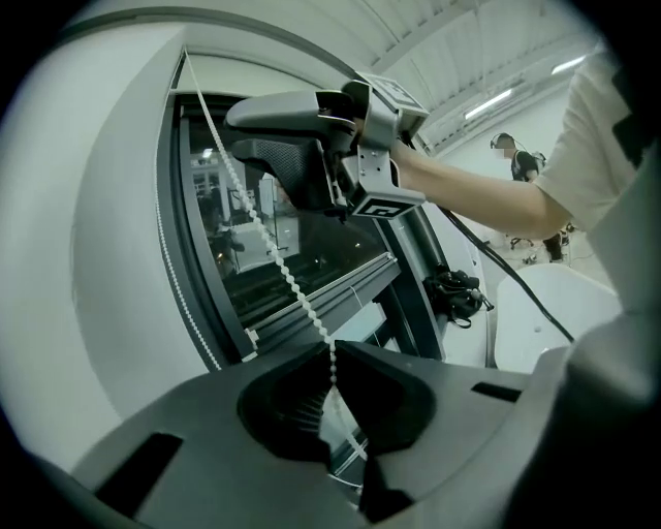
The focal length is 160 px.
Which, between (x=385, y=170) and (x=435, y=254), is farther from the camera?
(x=435, y=254)

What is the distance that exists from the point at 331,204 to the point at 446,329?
3.748 feet

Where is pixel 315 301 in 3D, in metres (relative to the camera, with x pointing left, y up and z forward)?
(0.036, -0.094, 0.383)

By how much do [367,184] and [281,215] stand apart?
1.206ft

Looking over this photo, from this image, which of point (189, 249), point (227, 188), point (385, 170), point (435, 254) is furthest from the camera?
point (435, 254)

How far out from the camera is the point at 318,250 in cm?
46.4

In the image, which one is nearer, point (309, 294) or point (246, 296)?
point (246, 296)

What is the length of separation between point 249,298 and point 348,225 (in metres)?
0.41

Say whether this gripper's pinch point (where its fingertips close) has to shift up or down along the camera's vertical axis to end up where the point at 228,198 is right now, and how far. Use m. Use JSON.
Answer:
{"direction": "up", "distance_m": 0.221}

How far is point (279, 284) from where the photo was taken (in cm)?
36.1

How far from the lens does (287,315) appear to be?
0.34 metres

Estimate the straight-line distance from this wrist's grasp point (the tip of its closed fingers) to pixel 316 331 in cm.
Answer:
27.0

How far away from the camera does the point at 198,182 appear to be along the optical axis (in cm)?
29.8

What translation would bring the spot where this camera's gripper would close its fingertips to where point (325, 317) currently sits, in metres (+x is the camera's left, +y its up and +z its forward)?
(0.018, -0.082, 0.268)

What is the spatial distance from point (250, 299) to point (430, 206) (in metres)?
1.29

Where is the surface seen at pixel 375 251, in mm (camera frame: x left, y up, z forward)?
(-181, 49, 599)

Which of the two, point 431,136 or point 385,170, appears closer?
point 385,170

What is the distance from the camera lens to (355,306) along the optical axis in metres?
0.45

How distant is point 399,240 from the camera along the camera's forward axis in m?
0.62

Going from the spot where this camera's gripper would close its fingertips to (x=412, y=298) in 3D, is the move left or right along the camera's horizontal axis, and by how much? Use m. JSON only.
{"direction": "right", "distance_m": 0.369}

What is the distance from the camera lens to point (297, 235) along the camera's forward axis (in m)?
0.44

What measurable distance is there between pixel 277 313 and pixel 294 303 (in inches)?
1.89

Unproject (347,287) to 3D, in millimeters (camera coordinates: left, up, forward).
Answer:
(-52, -70, 450)

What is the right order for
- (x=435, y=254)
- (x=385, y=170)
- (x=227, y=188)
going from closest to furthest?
(x=385, y=170) → (x=227, y=188) → (x=435, y=254)

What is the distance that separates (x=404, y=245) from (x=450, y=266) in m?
0.81

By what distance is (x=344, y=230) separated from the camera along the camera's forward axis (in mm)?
542

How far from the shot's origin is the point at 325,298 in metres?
0.40
